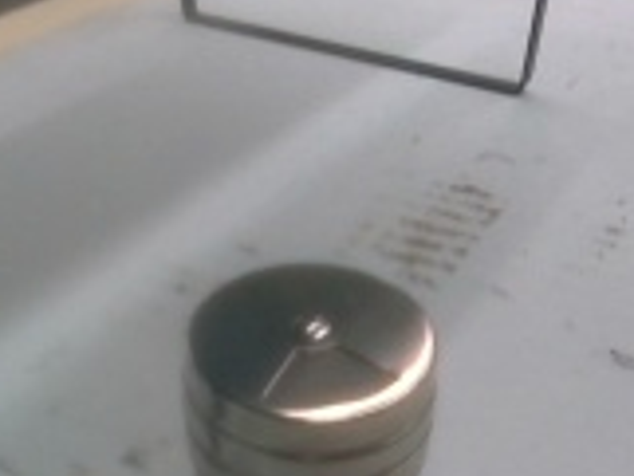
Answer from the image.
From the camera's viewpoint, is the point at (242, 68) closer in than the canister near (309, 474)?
No.
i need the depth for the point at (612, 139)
383 millimeters.
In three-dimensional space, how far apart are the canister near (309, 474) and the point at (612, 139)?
297 millimeters.
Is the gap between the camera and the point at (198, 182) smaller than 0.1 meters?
No.
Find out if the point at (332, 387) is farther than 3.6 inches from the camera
Yes.
